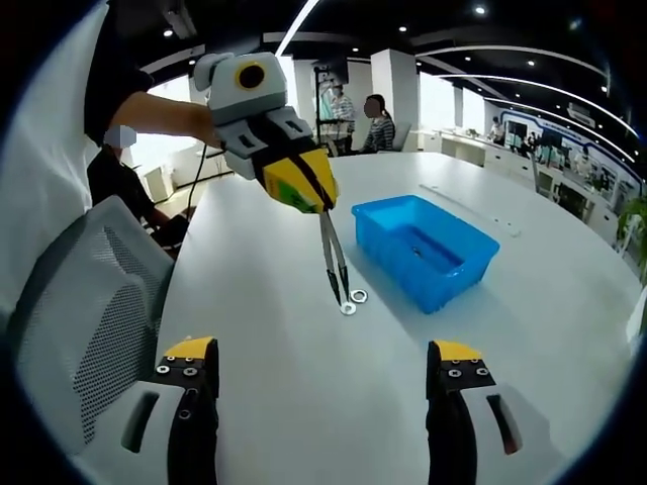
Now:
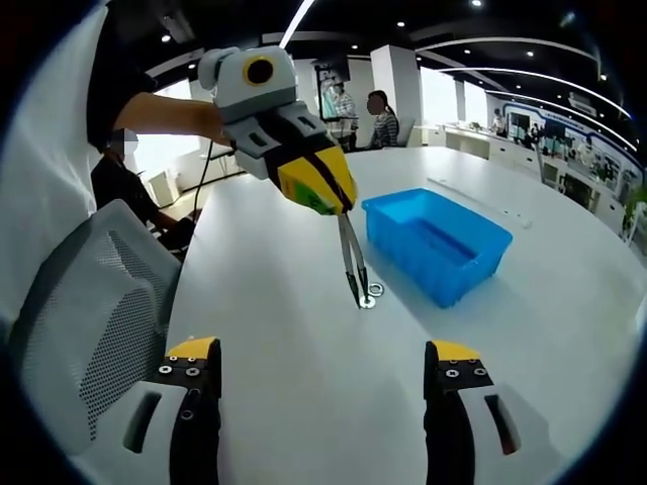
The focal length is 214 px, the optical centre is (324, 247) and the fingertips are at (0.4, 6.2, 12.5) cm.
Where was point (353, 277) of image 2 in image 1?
[334, 275]
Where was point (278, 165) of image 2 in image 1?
[263, 165]
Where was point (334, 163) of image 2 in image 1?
[317, 164]
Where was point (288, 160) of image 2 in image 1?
[274, 160]
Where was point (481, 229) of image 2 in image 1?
[468, 237]
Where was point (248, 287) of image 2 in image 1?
[238, 287]
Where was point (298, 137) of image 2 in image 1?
[285, 140]
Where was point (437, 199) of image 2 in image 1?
[426, 206]
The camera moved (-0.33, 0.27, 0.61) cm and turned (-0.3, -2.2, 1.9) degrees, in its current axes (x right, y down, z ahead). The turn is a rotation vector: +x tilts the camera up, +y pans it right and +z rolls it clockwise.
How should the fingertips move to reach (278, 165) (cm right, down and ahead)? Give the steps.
Same point in image 1: (263, 165)
Lens distortion: small
Without the rotation = (263, 165) rotated by (0.3, 2.2, -1.9) degrees = (269, 166)
Parallax in x = 269 - 278 = -9 px, too small to triangulate
Depth by eye ≈ 13.4 cm
Right of the camera ≈ -3.1 cm
Down from the camera ≈ -5.5 cm
From the fingertips = (right, down, depth) - fingertips = (-3.1, -5.5, 13.4) - (0.4, 6.2, 12.5) = (-3.5, -11.7, 0.9) cm
Would the fingertips close on that exact spot? no
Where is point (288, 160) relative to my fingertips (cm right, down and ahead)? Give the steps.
Same point in image 1: (274, 160)
Lens distortion: small
Without the rotation = (274, 160) rotated by (0.3, 2.2, -1.9) degrees = (280, 161)
Parallax in x = 280 - 288 = -8 px, too small to triangulate
Depth by eye ≈ 13.5 cm
Right of the camera ≈ -2.5 cm
Down from the camera ≈ -5.9 cm
From the fingertips = (right, down, depth) - fingertips = (-2.5, -5.9, 13.5) - (0.4, 6.2, 12.5) = (-2.9, -12.1, 1.0) cm
Would the fingertips close on that exact spot? no
